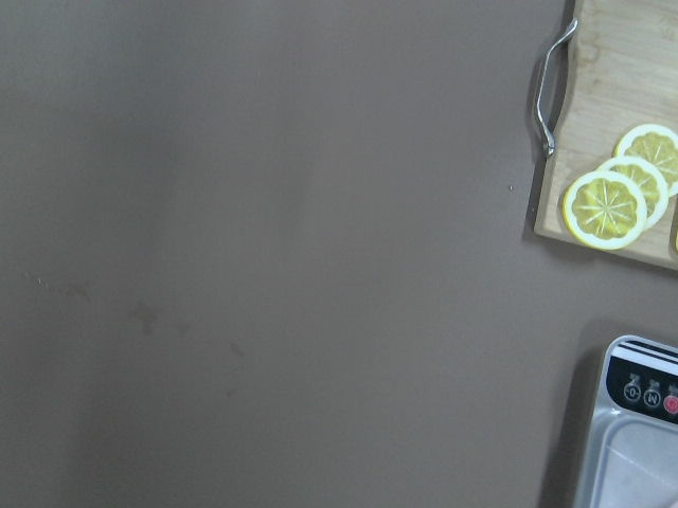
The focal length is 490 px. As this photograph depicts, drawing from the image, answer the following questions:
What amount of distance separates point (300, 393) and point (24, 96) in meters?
0.308

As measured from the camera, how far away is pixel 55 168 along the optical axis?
14.54 inches

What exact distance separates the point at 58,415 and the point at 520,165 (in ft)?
1.264

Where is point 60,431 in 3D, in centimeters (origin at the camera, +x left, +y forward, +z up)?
(19.3, 34.1, -12.1)

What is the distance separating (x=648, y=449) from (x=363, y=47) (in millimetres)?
354

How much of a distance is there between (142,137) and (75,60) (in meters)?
0.083

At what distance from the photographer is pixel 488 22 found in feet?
1.324

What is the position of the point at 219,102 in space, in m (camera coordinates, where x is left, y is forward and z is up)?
(0.093, 0.382, 0.120)

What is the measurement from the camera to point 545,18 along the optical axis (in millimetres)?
405

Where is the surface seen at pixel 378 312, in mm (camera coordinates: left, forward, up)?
(-29, 362, -41)

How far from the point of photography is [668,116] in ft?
1.245

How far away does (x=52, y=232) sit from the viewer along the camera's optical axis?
1.188 feet

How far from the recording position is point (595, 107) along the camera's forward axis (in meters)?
0.378

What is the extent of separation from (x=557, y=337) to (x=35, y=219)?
1.298 feet

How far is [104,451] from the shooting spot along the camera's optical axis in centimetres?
34.0

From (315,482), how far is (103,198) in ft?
0.844

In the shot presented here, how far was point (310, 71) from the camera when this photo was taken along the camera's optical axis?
1.276 ft

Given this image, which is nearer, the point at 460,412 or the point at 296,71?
the point at 460,412

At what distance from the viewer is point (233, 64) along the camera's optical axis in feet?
1.270

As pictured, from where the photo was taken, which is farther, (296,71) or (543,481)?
(296,71)
